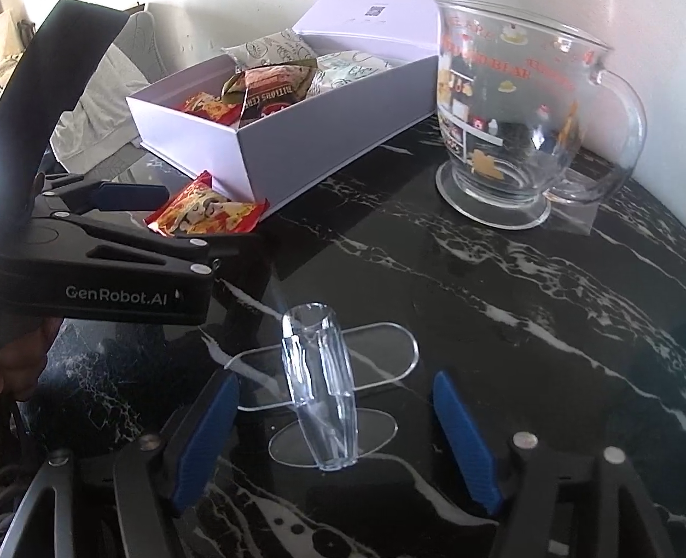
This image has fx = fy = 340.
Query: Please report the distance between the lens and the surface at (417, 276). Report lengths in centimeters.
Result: 16.0 cm
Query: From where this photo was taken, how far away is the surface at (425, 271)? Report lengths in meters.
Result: 0.161 m
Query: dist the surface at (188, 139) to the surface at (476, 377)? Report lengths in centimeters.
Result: 21.8 cm
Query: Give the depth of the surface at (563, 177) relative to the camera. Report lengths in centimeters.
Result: 14.8 cm
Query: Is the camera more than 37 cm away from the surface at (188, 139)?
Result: no
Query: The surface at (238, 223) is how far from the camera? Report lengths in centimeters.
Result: 16.9 cm
